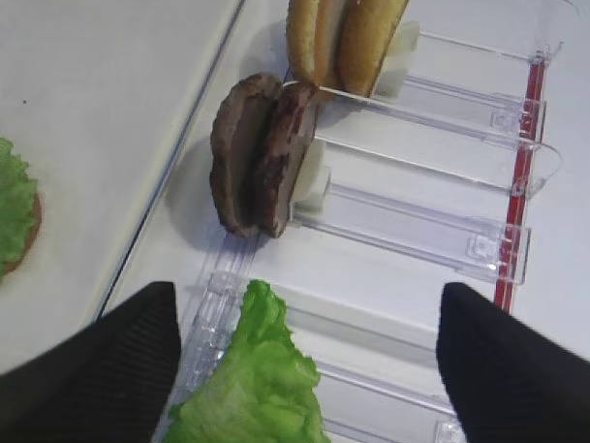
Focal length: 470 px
<question>How big is the sideways gap from the hand to the red strip near column 518, row 184, and which way? Report lengths in cm. Answer in a sentence.</question>
<answer>To be in line with the red strip near column 518, row 184, the fingertips should slide 14.2 centimetres to the right.</answer>
<question>What is the depth gap between the gripper fingertips and the cabbage near column 254, row 392, along the approach direction only? Report lengths in cm. Answer in a sentence.</question>
<answer>The remaining forward travel before the fingers are even with the cabbage near column 254, row 392 is 5.6 centimetres.</answer>
<question>How far must the end effector travel sideways and vertically to aim directly at the cabbage near column 254, row 392? Report lengths in cm. Answer in a sentence.</question>
<answer>In the plane normal to the approach direction, the tool must move to align with the cabbage near column 254, row 392 by 2.4 centimetres to the left and 8.0 centimetres down.</answer>
<question>Would the hand remain short of the red strip near column 518, row 184 following a 26 centimetres forward move along its axis? Write 1 for yes and 0 for no.</question>
<answer>0</answer>
